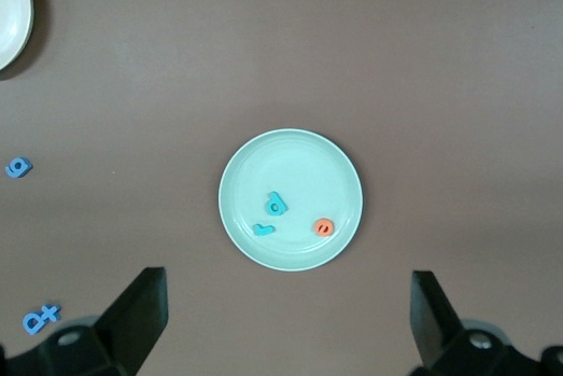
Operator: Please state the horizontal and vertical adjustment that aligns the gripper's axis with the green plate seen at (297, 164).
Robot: Left by 1.7 centimetres, then down by 4.0 centimetres.
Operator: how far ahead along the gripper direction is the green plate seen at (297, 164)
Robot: About 42.1 centimetres.
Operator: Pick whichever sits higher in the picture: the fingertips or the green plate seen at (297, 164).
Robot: The green plate seen at (297, 164).
